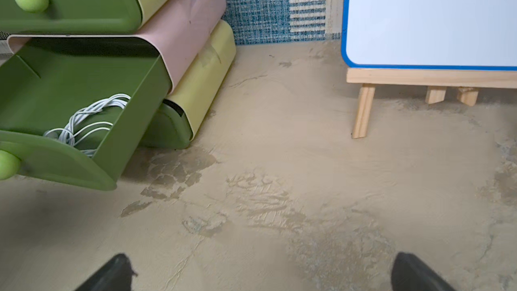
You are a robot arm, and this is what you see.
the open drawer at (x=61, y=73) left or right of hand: left
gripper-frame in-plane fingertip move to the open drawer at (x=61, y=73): left: 273 mm / down: 27 mm
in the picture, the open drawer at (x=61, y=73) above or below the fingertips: above
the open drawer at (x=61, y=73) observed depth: 363 mm
